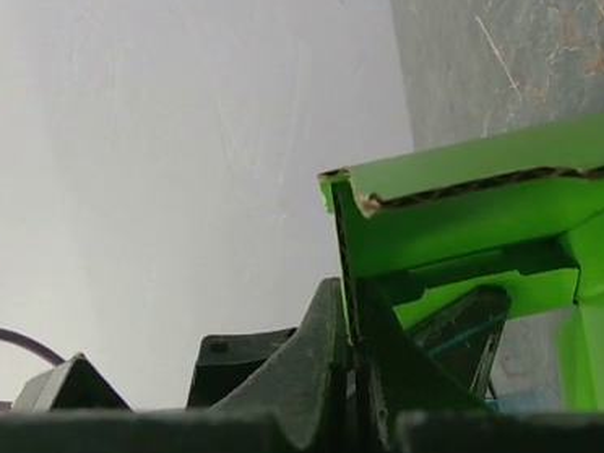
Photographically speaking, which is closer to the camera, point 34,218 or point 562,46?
point 562,46

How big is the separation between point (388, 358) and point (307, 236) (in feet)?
2.08

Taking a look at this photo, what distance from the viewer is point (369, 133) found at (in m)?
0.71

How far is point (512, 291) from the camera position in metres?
0.21

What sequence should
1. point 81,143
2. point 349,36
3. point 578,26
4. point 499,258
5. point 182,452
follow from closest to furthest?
point 182,452 → point 578,26 → point 499,258 → point 349,36 → point 81,143

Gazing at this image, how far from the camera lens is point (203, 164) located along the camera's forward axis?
72.9 centimetres

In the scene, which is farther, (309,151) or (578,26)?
(309,151)

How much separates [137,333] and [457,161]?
0.72 metres

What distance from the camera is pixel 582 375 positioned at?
214mm

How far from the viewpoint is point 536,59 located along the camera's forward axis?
0.724 ft

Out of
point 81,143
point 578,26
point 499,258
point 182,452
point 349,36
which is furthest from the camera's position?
point 81,143

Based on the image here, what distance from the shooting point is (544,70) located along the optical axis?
215 millimetres

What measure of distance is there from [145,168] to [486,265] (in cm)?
58.8

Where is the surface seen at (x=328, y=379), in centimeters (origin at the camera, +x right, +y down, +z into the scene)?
(0.4, 2.2, 9.0)

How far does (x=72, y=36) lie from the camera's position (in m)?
0.72

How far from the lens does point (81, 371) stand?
249 mm

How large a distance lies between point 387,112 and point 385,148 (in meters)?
0.04

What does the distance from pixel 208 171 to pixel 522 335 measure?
0.48m

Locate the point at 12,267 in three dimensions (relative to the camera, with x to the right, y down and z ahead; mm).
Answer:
(-334, 47, 765)

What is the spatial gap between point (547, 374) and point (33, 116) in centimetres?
64.2

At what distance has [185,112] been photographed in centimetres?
72.1

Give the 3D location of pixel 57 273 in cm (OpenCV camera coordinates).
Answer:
(-28.1, 5.4, 76.3)

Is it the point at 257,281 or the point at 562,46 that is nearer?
the point at 562,46
